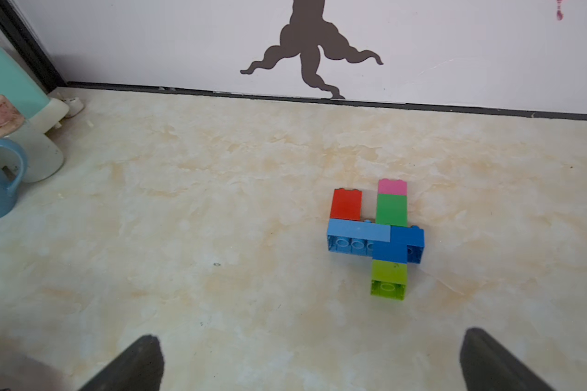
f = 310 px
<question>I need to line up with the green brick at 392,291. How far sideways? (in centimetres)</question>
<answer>7.6 centimetres right</answer>
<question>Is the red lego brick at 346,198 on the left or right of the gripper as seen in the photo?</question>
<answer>right</answer>
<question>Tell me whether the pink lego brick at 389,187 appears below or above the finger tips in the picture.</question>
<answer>above</answer>
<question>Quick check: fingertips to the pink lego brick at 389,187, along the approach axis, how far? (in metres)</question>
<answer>0.247 metres</answer>
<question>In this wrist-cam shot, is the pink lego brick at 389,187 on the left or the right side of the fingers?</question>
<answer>right</answer>
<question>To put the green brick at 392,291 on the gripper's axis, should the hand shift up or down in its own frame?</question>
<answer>down</answer>
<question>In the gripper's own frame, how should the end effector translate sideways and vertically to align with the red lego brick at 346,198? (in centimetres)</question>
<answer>3.6 centimetres right, 9.1 centimetres down</answer>
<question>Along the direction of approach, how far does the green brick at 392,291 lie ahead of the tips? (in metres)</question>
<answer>0.158 metres</answer>
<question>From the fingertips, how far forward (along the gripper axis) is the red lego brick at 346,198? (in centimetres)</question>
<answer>23.8 centimetres</answer>
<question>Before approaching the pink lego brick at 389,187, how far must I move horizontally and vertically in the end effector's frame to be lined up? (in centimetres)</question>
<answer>8.5 centimetres right, 8.2 centimetres down</answer>
